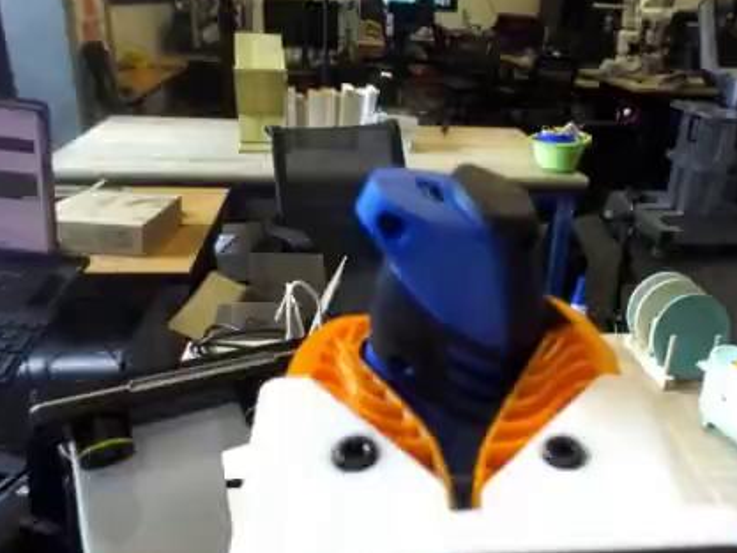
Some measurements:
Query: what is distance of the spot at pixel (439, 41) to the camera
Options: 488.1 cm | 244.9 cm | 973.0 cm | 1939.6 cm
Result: 488.1 cm
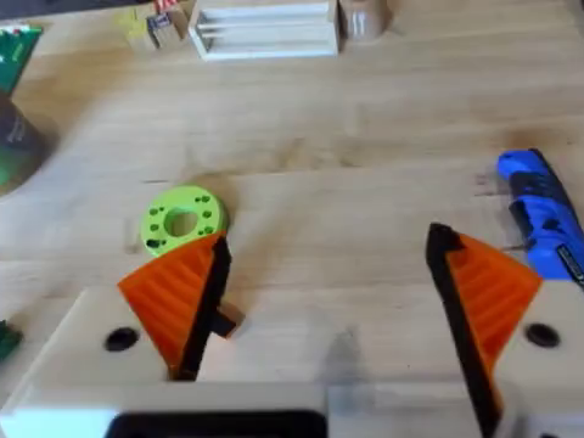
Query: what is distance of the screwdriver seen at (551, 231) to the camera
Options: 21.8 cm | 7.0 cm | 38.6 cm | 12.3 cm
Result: 38.6 cm
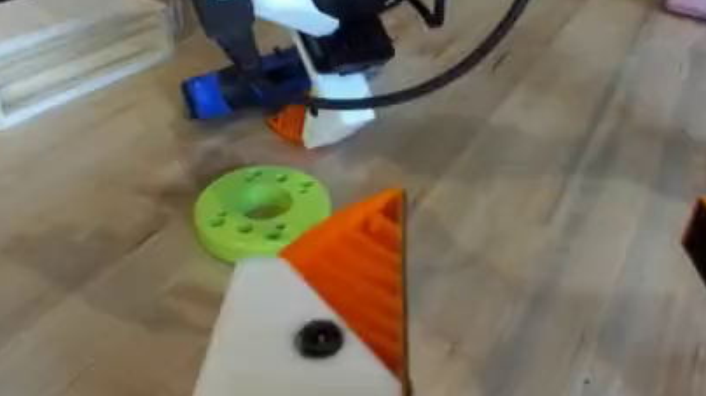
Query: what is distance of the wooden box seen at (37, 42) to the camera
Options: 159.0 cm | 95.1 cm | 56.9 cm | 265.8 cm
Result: 56.9 cm
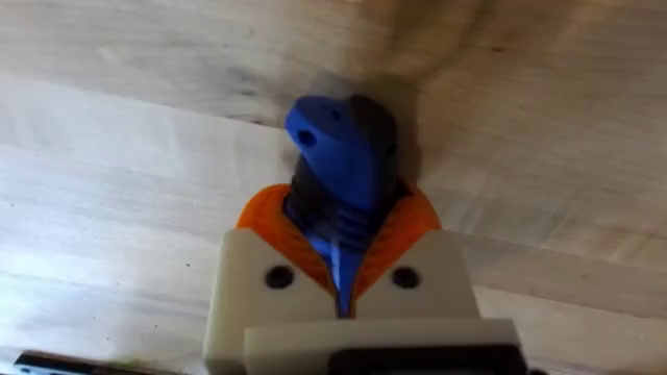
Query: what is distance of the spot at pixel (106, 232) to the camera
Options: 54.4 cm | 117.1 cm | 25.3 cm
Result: 25.3 cm
